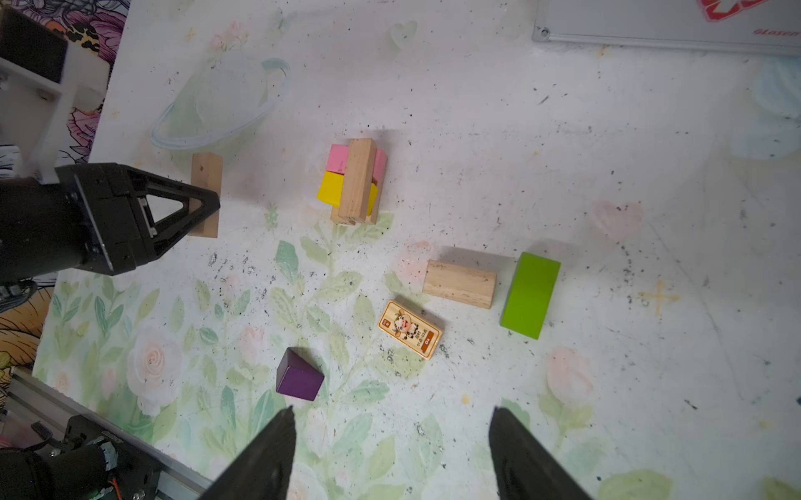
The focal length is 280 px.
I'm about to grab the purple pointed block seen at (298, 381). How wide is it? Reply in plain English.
It's about 48 millimeters across.
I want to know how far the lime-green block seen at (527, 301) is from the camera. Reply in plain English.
That's 224 millimeters.
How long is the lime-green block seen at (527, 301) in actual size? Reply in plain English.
59 millimeters, roughly.
